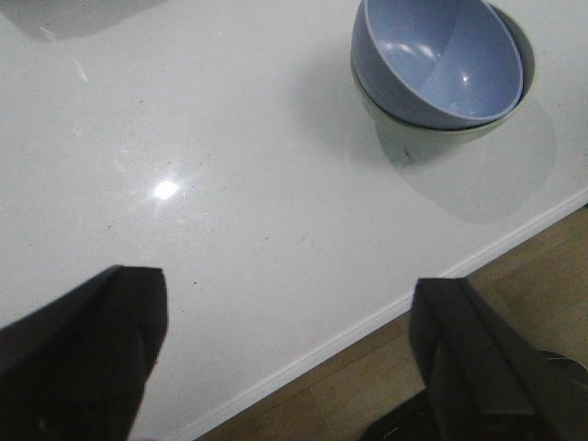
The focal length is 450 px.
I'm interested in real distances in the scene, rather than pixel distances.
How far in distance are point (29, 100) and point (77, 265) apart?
0.176 m

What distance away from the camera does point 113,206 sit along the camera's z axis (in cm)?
36.5

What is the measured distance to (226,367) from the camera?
1.017ft

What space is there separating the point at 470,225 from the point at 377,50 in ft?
0.495

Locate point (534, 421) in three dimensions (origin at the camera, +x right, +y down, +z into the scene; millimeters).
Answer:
(36, 34, 69)

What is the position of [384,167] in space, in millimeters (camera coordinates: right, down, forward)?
(73, -26, 365)

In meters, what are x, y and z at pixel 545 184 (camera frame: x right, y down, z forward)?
(0.194, -0.012, 0.351)

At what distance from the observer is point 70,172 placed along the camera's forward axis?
1.251ft

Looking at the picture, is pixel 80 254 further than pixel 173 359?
Yes

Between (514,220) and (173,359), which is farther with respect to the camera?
(514,220)

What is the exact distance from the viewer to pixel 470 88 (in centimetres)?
37.2

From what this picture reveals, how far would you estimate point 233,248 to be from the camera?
0.345 meters

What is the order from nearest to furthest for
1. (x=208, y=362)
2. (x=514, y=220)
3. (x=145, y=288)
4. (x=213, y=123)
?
(x=145, y=288) < (x=208, y=362) < (x=514, y=220) < (x=213, y=123)

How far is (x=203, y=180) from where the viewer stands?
14.57 inches

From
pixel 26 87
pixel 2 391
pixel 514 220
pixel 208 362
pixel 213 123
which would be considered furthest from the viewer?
pixel 26 87

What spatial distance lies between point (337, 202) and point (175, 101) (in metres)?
0.175

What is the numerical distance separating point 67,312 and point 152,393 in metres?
0.252

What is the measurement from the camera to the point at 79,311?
0.281 ft

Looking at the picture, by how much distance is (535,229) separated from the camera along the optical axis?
1.110 ft

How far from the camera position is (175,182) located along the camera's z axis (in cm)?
37.1

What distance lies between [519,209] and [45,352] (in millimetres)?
343

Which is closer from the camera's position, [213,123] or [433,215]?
[433,215]

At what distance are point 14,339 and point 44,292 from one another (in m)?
0.301
